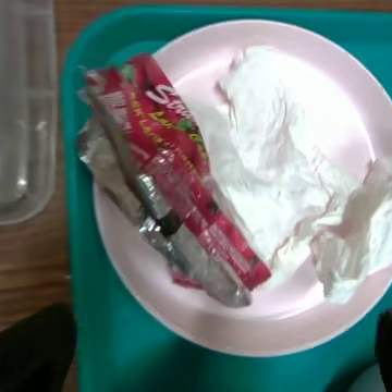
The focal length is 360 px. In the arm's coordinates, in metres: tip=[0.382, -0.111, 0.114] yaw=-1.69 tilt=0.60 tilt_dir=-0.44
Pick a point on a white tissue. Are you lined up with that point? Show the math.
White tissue: pixel (303, 196)
Where the gripper would land if lowered vertically: (192, 284)
Offset right in the image ≈ 0.071 m
Offset up in the image ≈ 0.048 m
Image right, in the arm's axes = (cos(yaw), sin(yaw)) = (cos(-1.69), sin(-1.69)) = (-0.119, -0.993)
Image up, in the arm's axes = (-sin(yaw), cos(yaw)) = (0.993, -0.119)
Move = offset right × image right + offset up × image up = 0.071 × (-0.119, -0.993) + 0.048 × (0.993, -0.119) = (0.039, -0.076) m
Target = tip + move = (0.382, -0.111) + (0.039, -0.076) = (0.421, -0.187) m
Length of the move = √(0.039² + (-0.076)²) = 0.085 m
Lined up (within 0.02 m)? 0.085 ≥ 0.02, so no
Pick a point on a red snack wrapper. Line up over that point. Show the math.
Red snack wrapper: pixel (170, 190)
Where the gripper would land if lowered vertically: (192, 284)
Offset right in the image ≈ -0.012 m
Offset up in the image ≈ 0.042 m
Image right, in the arm's axes = (cos(yaw), sin(yaw)) = (cos(-1.69), sin(-1.69)) = (-0.119, -0.993)
Image up, in the arm's axes = (-sin(yaw), cos(yaw)) = (0.993, -0.119)
Move = offset right × image right + offset up × image up = -0.012 × (-0.119, -0.993) + 0.042 × (0.993, -0.119) = (0.043, 0.007) m
Target = tip + move = (0.382, -0.111) + (0.043, 0.007) = (0.425, -0.104) m
Length of the move = √(0.043² + 0.007²) = 0.044 m
Lined up before the move (within 0.02 m)? 0.044 ≥ 0.02, so no
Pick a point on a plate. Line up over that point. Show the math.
Plate: pixel (357, 99)
Where the gripper would land if lowered vertically: (192, 284)
Offset right in the image ≈ 0.102 m
Offset up in the image ≈ 0.107 m
Image right, in the arm's axes = (cos(yaw), sin(yaw)) = (cos(-1.69), sin(-1.69)) = (-0.119, -0.993)
Image up, in the arm's axes = (-sin(yaw), cos(yaw)) = (0.993, -0.119)
Move = offset right × image right + offset up × image up = 0.102 × (-0.119, -0.993) + 0.107 × (0.993, -0.119) = (0.094, -0.114) m
Target = tip + move = (0.382, -0.111) + (0.094, -0.114) = (0.476, -0.225) m
Length of the move = √(0.094² + (-0.114)²) = 0.148 m
Lined up before the move (within 0.02 m)? 0.148 ≥ 0.02, so no
